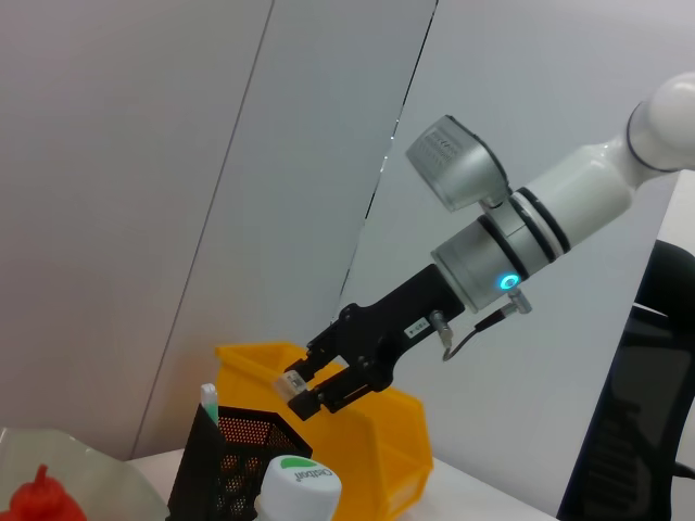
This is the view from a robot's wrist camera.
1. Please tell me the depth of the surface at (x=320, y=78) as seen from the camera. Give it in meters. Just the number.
0.774
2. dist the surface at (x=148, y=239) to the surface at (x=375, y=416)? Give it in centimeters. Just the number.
30.8
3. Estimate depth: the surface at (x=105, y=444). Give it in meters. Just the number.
0.641
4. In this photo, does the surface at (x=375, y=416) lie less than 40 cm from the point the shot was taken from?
no
